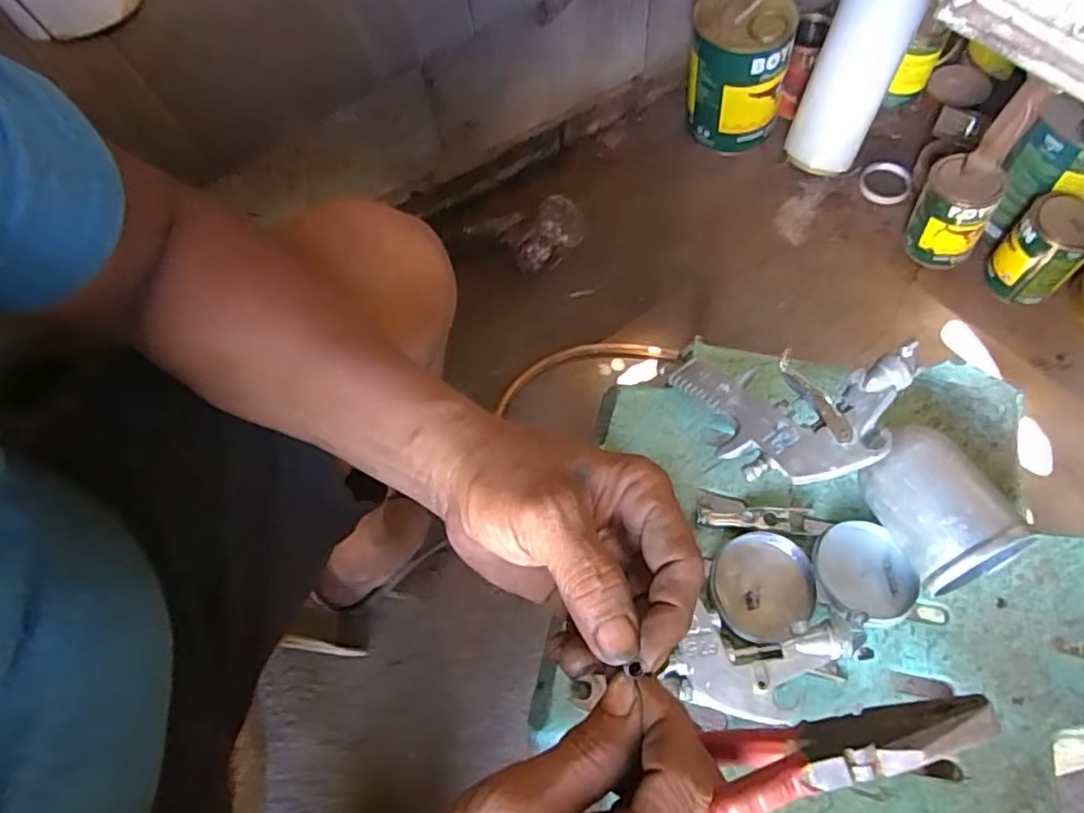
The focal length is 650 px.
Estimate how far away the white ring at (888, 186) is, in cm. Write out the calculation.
Edges: (858, 183), (912, 183)
True size: about 9.5 cm
Size in the image = 912 - 858 = 54 px
Depth = focal length * true size / size in the image = 650 * 9.5 / 54 = 114.4 cm
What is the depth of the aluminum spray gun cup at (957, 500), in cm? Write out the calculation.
Edges: (889, 429), (986, 574)
True size: about 12.4 cm
Size in the image = sqrt((986 - 889)^2 + (574 - 429)^2) = 174 px
Depth = focal length * true size / size in the image = 650 * 12.4 / 174 = 46.3 cm
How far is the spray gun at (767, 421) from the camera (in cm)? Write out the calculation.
Edges: (667, 380), (914, 363)
True size: about 18.6 cm
Size in the image = sqrt((914 - 667)^2 + (380 - 363)^2) = 248 px
Depth = focal length * true size / size in the image = 650 * 18.6 / 248 = 48.8 cm
